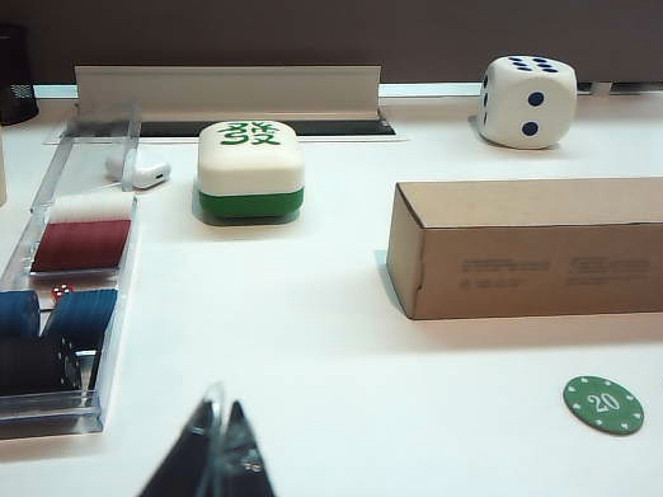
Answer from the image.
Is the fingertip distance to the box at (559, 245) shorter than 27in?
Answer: yes
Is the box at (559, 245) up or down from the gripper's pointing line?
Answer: down
